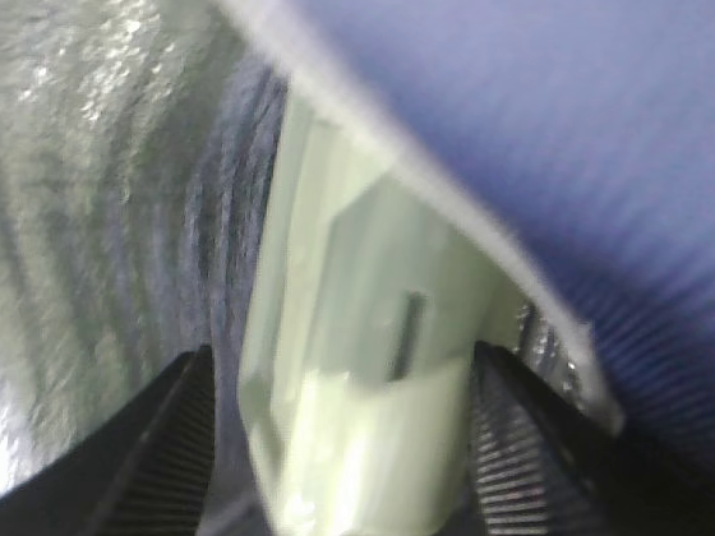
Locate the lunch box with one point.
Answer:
(355,429)

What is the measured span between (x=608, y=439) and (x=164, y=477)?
0.201 feet

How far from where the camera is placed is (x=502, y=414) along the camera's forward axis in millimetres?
100

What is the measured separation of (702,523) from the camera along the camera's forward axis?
6.6 cm

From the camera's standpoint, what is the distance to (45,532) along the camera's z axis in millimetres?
64

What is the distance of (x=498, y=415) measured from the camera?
0.10 meters

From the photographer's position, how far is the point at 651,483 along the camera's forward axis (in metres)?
0.07

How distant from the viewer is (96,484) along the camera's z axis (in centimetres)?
7.4

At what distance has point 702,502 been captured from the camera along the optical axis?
7.1 centimetres

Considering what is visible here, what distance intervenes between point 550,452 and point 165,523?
54 mm

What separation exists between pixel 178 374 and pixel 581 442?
6.2 cm

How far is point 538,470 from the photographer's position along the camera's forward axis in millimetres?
86

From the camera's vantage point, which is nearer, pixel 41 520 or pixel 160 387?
pixel 41 520

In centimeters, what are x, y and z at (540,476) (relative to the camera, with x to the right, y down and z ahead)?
(2.4, 2.8, 8.5)

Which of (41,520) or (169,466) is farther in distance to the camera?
(169,466)

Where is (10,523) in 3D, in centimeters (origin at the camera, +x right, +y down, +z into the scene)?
(-3.6, 2.7, 6.6)
